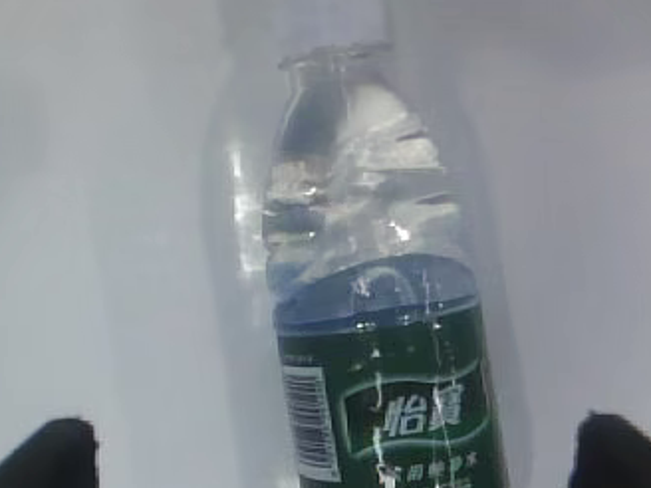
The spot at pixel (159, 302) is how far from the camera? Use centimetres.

~30.8 cm

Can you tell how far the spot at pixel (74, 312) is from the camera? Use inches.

~12.1 in

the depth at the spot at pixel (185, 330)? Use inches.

~12.2 in

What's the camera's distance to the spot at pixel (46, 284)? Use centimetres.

~30.6 cm

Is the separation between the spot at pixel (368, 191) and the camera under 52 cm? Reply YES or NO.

YES

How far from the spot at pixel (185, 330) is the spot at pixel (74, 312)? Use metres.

~0.035 m

